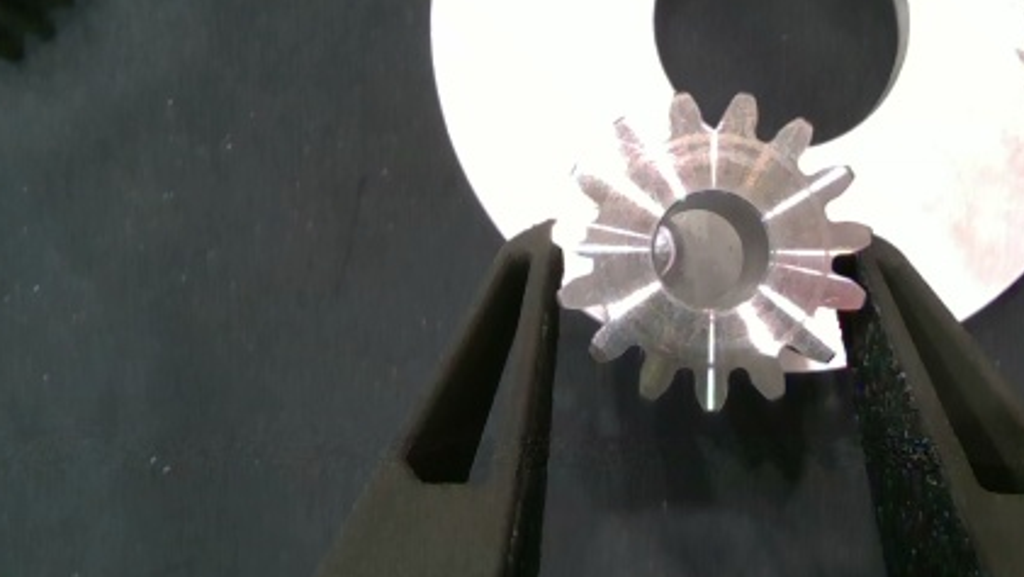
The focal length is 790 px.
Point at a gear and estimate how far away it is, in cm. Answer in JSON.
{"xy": [713, 242], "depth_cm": 10.5}
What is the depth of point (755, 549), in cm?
16.4
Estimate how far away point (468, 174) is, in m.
0.154
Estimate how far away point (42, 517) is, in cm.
16.1
